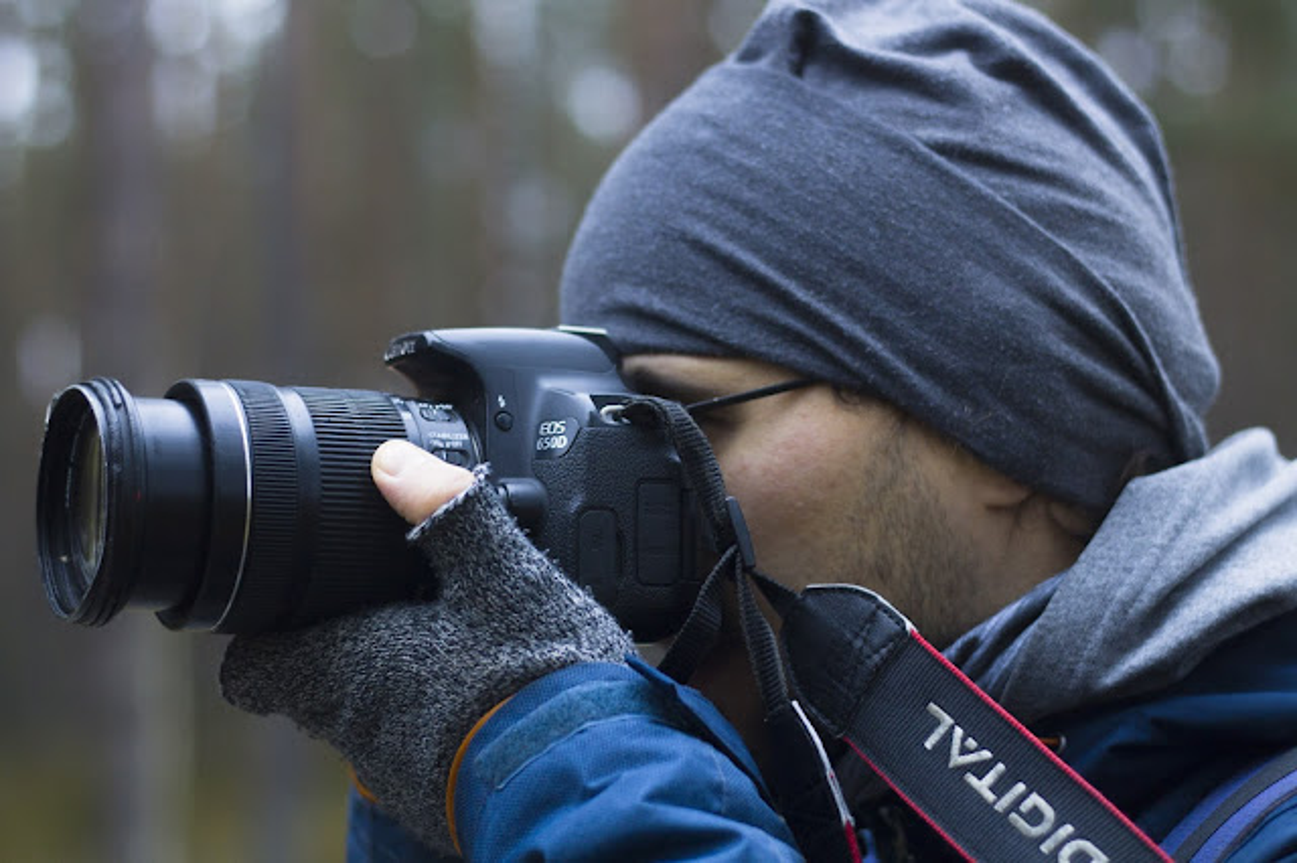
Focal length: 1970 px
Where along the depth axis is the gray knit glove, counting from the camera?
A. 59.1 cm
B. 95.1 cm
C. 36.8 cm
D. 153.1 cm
A. 59.1 cm
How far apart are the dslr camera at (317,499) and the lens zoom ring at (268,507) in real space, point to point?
1.5 cm
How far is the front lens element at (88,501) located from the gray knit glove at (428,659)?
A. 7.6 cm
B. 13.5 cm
B. 13.5 cm
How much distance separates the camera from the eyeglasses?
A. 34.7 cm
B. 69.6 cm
B. 69.6 cm
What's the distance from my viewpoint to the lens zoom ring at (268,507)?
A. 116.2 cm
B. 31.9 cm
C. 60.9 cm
C. 60.9 cm
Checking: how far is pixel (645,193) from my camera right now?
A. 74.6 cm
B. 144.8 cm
A. 74.6 cm
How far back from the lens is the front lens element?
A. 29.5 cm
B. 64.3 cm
B. 64.3 cm
